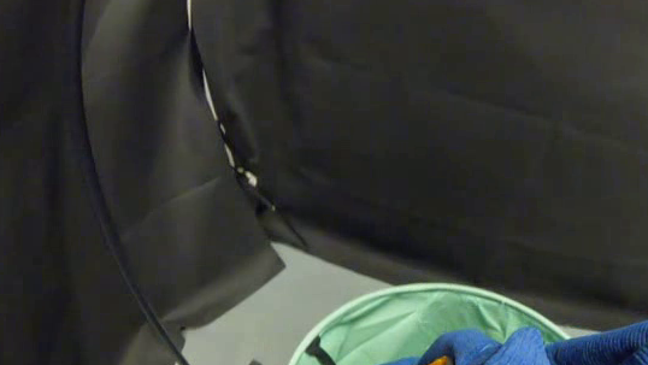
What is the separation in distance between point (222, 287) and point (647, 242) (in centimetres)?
102.0

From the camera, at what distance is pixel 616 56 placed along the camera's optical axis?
0.493 m

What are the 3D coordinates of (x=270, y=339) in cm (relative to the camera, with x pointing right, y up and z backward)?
(-14.8, -39.2, -81.4)

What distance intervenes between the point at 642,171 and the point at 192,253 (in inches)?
39.32

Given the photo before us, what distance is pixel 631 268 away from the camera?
2.253 feet

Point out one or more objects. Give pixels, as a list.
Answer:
- pale green laundry hamper (406, 321)

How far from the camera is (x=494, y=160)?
2.391 feet

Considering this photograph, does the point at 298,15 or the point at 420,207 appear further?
the point at 420,207

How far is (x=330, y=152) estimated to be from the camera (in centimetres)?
89.4

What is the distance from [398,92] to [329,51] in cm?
17.3

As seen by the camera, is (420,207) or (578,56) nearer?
(578,56)

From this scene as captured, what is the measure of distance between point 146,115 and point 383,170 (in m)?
0.545

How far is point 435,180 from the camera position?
0.822 metres

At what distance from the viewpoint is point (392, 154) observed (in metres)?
0.833

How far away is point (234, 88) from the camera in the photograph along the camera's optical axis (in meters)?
0.848

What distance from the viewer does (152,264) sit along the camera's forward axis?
780mm

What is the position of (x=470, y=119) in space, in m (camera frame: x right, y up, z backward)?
(0.281, 0.143, -0.706)

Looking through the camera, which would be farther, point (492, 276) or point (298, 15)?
point (492, 276)
